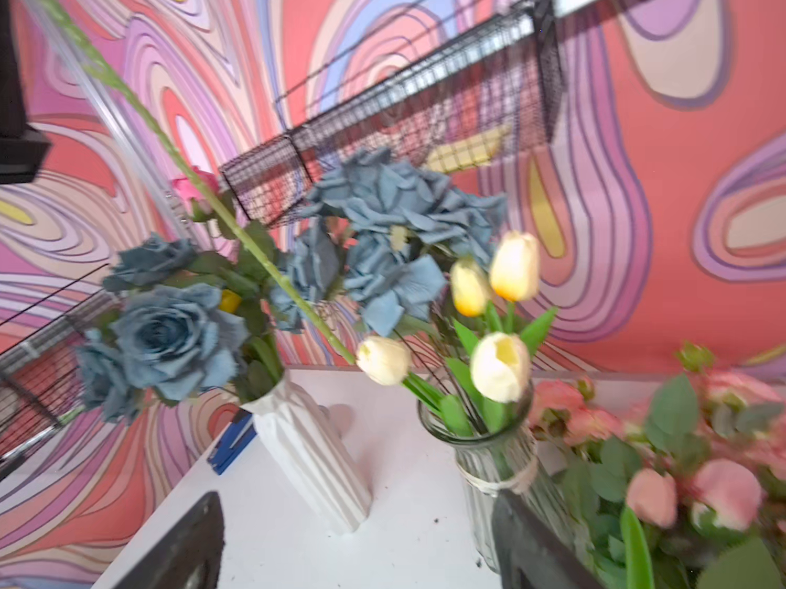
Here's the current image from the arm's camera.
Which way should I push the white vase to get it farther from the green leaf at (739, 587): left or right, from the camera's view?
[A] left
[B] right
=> A
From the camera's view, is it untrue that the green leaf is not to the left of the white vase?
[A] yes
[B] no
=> B
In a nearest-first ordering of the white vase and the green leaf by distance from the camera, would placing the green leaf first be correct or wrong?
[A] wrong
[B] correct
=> B
